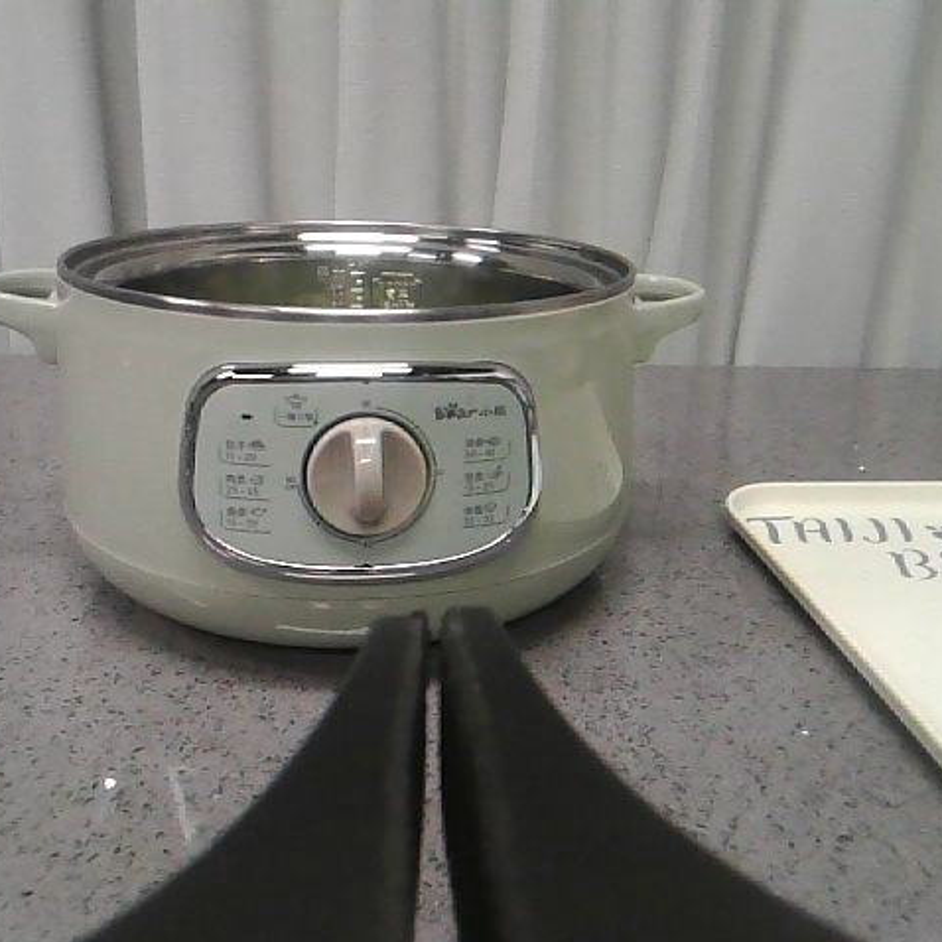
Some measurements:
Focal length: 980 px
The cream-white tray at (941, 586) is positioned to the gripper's right.
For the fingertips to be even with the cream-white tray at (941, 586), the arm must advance 265 mm.
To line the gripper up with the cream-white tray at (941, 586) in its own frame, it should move 227 mm right and 144 mm down.
